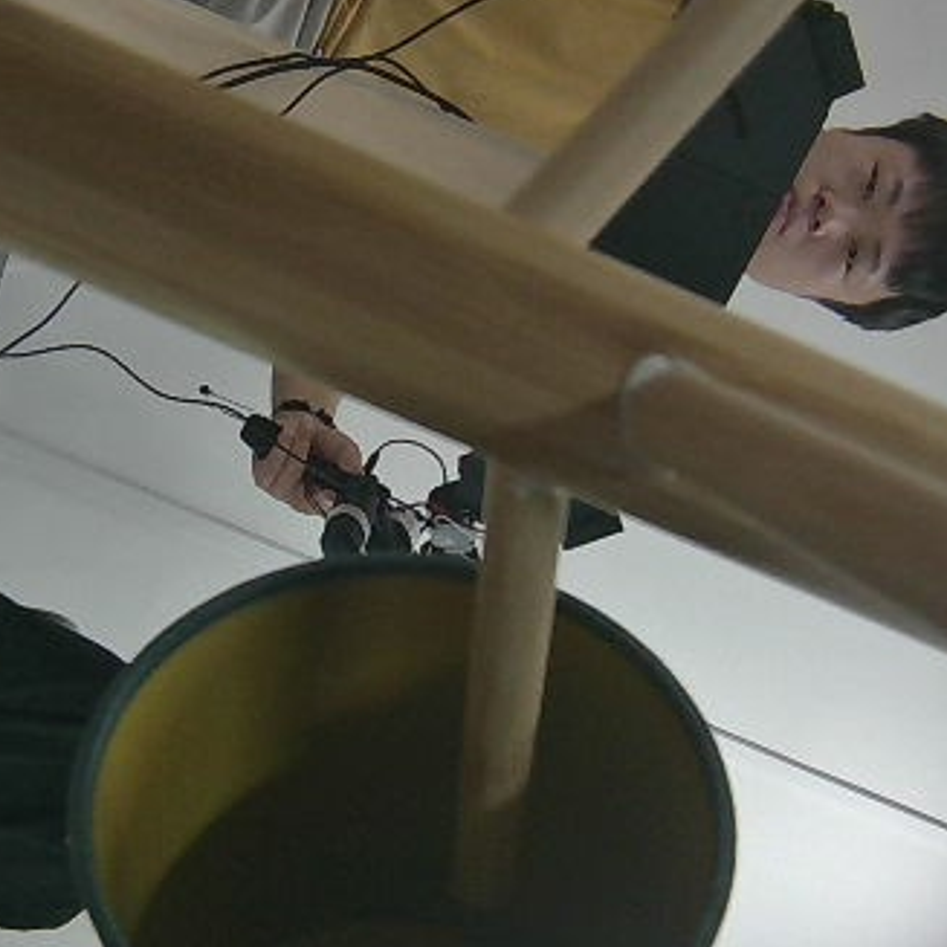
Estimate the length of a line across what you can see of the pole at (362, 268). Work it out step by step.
Real size ≈ 2.1 cm
Opposite edges: (317, 368), (404, 178)
Size in pixels = √((404 − 317)² + (368 − 178)²) = 209 px
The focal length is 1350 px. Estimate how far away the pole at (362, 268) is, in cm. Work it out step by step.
Depth = focal length × real size / size in pixels = 1350 × 2.1 / 209 = 13.6 cm
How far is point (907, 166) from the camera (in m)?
1.279
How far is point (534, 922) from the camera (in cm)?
20.7
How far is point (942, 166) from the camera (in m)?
1.272
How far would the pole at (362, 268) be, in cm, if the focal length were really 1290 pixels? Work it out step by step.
Depth = focal length × real size / size in pixels = 1290 × 2.1 / 209 = 13.0 cm
